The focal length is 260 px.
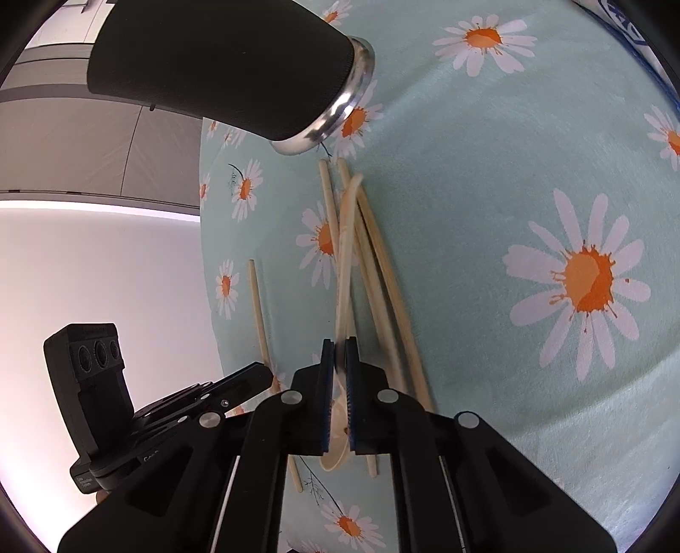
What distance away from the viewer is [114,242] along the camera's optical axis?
3.481 ft

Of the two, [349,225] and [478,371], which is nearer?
[478,371]

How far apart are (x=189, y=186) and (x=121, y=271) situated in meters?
0.625

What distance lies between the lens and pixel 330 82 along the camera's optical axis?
0.129 m

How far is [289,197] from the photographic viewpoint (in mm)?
181

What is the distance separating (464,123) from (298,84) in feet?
0.320

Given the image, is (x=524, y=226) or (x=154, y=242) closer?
(x=524, y=226)

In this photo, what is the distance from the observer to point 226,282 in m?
0.251

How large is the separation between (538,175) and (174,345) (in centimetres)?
146.6

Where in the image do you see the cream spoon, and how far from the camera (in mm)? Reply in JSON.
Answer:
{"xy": [347, 255], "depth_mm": 127}

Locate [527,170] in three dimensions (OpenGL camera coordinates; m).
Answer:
(0.076, 0.045, -0.077)

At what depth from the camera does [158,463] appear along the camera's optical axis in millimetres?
43

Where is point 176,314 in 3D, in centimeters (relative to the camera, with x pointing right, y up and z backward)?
(-87.0, -17.4, -121.7)

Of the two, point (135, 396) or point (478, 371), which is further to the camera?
point (135, 396)

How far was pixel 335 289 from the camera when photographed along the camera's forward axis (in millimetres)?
147

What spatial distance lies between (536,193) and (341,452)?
17.1 centimetres

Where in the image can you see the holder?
(221, 64)

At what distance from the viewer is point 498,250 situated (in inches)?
3.47

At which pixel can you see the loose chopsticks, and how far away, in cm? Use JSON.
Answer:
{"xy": [394, 284], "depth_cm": 11.9}

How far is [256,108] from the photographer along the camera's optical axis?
131mm
